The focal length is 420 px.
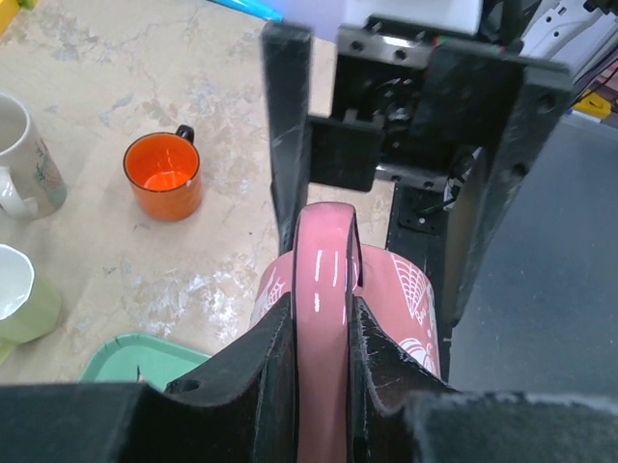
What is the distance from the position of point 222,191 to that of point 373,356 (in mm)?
554

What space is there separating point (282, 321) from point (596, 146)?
0.93 m

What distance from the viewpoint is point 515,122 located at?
0.17 m

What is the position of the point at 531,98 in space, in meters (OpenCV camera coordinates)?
(0.092, -0.055, 0.164)

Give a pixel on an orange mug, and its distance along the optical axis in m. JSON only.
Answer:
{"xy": [162, 176], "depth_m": 0.596}

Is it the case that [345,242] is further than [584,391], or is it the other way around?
[584,391]

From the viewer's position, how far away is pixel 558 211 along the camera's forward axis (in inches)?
27.58

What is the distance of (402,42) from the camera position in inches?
7.19

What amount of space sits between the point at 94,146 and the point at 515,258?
0.66m

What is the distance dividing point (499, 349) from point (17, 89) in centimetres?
79.1

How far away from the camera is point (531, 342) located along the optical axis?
1.898 feet

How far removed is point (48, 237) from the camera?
54.7 cm

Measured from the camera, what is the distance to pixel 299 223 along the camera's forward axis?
131 mm

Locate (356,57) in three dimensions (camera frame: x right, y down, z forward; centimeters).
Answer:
(2.3, -8.3, 19.7)

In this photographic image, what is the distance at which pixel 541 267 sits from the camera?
64.1cm

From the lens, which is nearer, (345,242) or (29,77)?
(345,242)

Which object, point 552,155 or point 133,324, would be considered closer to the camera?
point 133,324

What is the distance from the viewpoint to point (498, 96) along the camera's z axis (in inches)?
7.12
